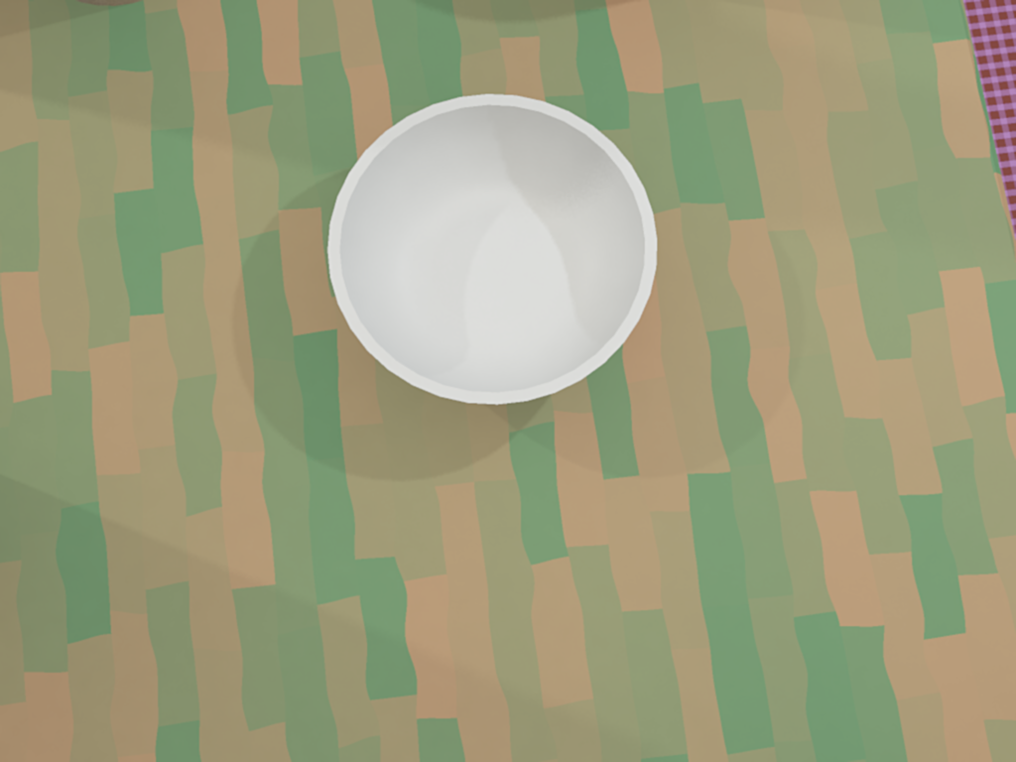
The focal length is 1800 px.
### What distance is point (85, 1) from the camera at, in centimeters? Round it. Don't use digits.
fifty centimetres

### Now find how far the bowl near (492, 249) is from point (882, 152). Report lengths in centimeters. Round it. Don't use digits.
eleven centimetres

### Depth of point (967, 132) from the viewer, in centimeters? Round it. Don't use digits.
forty-nine centimetres

